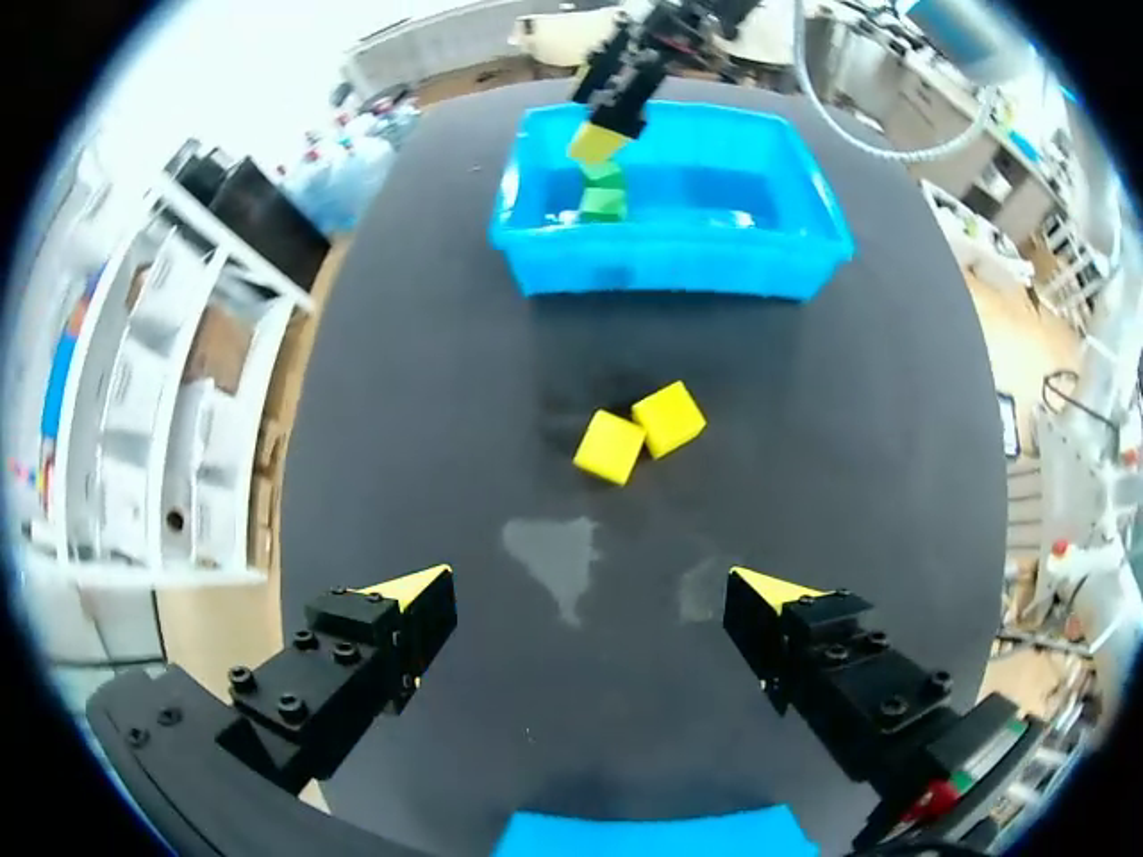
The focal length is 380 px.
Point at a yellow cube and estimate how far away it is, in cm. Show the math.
Position in the image: (668, 415)
Endpoints: (645, 432), (695, 404)
Size in pixels = √((695 − 645)² + (432 − 404)²) = 57 px
Physical size ≈ 3.3 cm
Distance from the camera = focal length × physical size ÷ size in pixels = 380 × 3.3 ÷ 57 = 22.0 cm
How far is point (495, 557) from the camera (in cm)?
22.6
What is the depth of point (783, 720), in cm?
18.0
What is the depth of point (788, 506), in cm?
21.5
